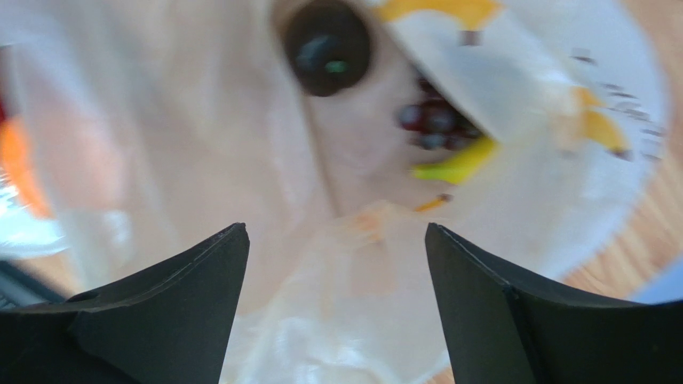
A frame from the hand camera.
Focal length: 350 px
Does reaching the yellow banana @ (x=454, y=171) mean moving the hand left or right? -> Right.
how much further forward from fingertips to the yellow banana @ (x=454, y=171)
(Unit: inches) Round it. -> 4 inches.
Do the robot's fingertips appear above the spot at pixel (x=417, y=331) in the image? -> Yes.
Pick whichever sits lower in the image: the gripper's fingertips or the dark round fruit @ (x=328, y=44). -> The gripper's fingertips.
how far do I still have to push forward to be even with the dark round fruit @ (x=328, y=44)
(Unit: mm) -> 131 millimetres.
